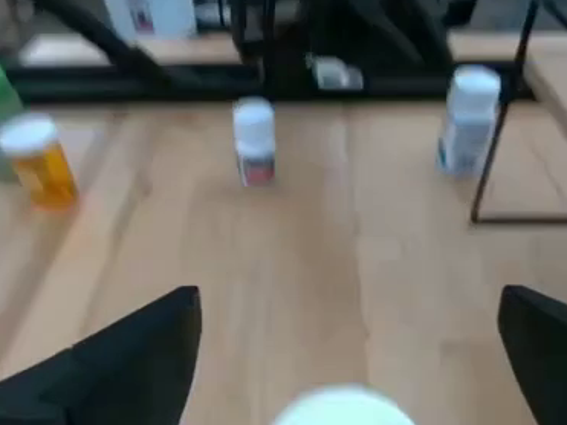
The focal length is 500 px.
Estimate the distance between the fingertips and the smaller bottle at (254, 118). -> 31.2 centimetres.
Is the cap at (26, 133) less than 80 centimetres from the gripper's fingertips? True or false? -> True.
